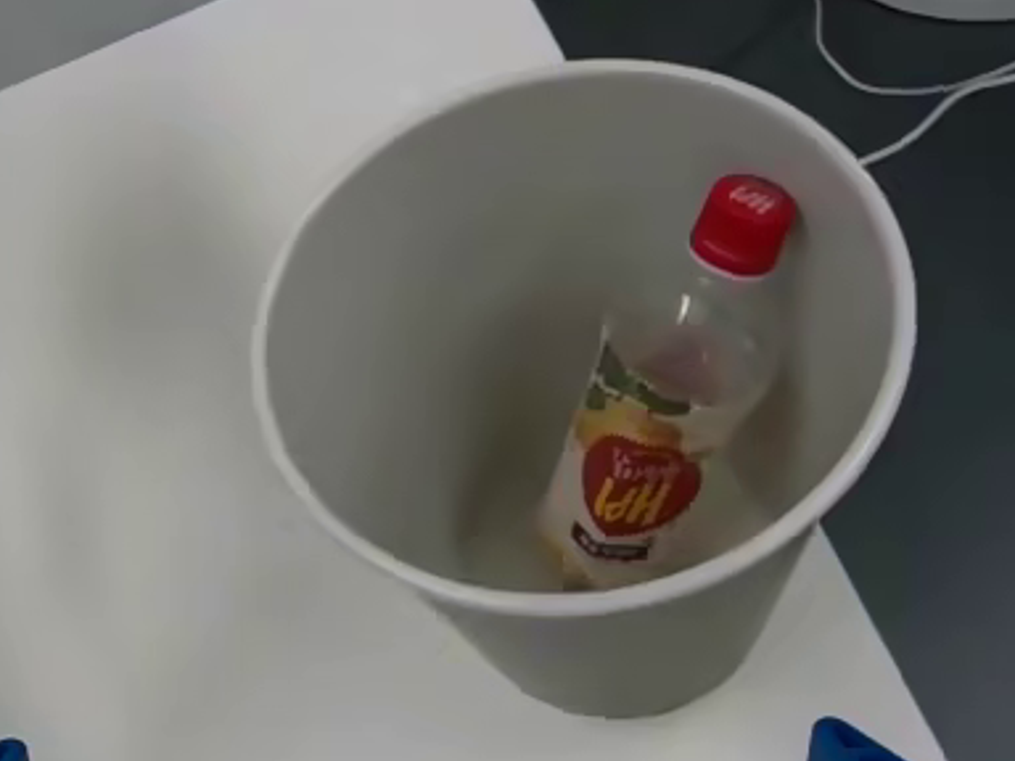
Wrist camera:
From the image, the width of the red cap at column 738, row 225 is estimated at 2.9 centimetres.
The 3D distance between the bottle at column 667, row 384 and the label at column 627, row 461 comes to 3.9 centimetres.
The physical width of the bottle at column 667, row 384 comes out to 5.8 centimetres.
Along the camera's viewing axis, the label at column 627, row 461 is 40.8 centimetres out.
